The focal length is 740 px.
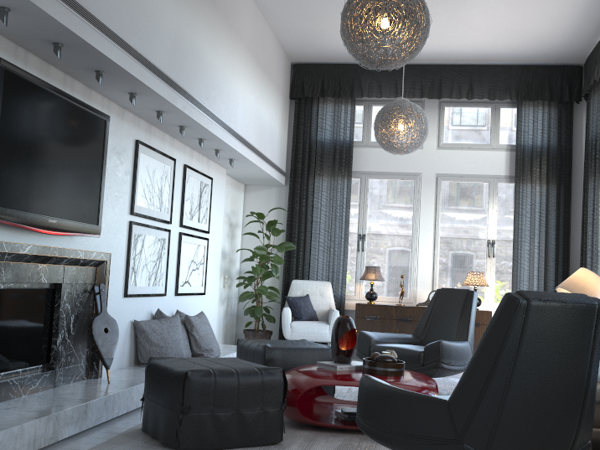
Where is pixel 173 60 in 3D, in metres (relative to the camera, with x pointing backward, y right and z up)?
(-4.71, -0.80, 1.04)

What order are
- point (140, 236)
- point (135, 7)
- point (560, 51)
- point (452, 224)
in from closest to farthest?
point (135, 7) → point (140, 236) → point (560, 51) → point (452, 224)

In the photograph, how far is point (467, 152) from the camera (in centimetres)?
823

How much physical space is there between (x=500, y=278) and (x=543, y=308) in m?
5.85

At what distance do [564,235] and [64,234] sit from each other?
18.6 feet

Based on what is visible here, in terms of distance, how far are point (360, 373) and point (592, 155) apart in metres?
4.28

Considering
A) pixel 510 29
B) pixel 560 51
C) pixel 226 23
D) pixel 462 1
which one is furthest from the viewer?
pixel 560 51

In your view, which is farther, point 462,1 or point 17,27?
point 462,1

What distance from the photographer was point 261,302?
799cm

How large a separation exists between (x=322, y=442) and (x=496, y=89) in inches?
214

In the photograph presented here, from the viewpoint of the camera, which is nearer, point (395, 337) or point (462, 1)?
point (395, 337)

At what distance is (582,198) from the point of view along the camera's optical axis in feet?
25.3

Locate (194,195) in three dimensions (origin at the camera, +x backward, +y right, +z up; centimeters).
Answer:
(-644, -91, 25)

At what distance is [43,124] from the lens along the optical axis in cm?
370

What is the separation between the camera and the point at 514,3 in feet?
21.0

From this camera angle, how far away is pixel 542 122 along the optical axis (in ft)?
26.2

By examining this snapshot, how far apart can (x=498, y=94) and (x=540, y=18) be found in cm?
144

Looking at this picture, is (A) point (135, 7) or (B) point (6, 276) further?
(A) point (135, 7)

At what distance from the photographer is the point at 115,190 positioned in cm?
486

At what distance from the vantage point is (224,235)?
7865 millimetres

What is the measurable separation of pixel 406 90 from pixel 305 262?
222 cm

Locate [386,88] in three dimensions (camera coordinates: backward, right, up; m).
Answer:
(-8.26, 0.97, 1.52)

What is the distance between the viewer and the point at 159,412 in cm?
358
